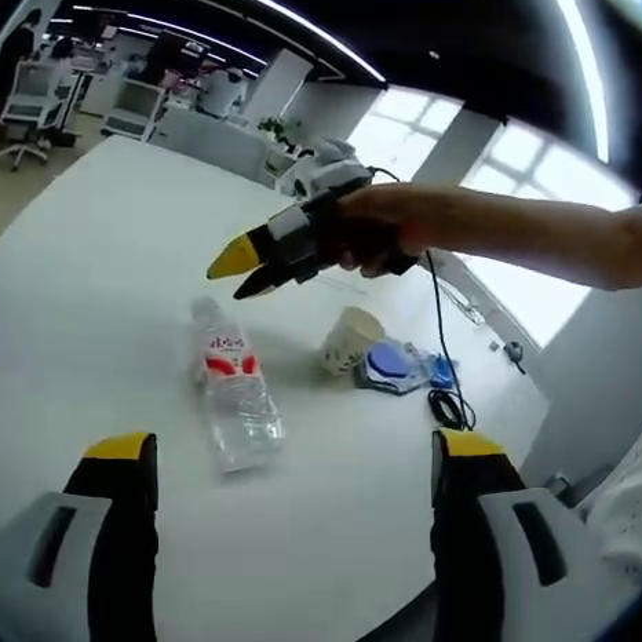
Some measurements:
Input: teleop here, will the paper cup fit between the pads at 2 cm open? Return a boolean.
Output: False
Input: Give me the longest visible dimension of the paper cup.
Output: 9.4 cm
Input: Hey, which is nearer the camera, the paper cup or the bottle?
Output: The bottle
